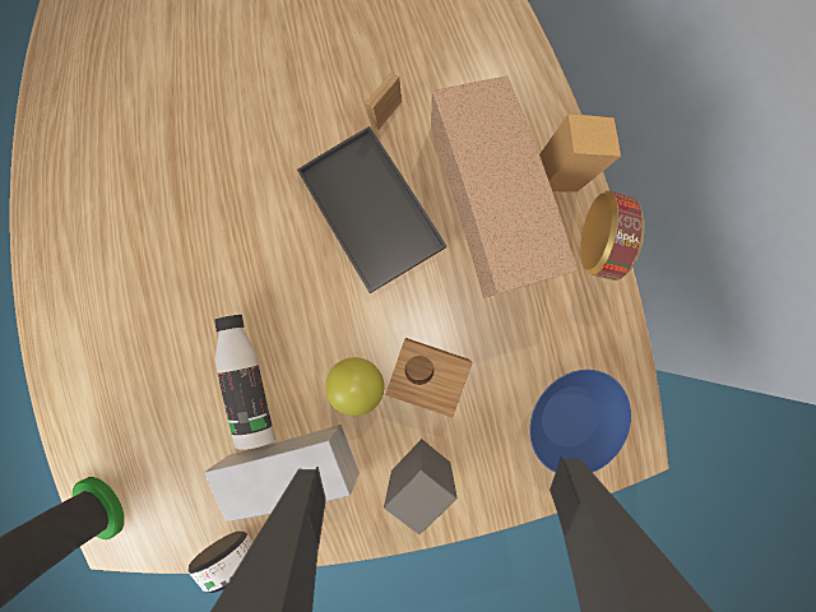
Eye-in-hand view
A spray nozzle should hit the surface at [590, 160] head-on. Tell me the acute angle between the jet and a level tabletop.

1°

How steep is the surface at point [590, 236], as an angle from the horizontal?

90°

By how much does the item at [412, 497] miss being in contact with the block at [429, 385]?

38 mm

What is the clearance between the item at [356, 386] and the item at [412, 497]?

59 mm

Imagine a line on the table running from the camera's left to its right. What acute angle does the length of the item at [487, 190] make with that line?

74°

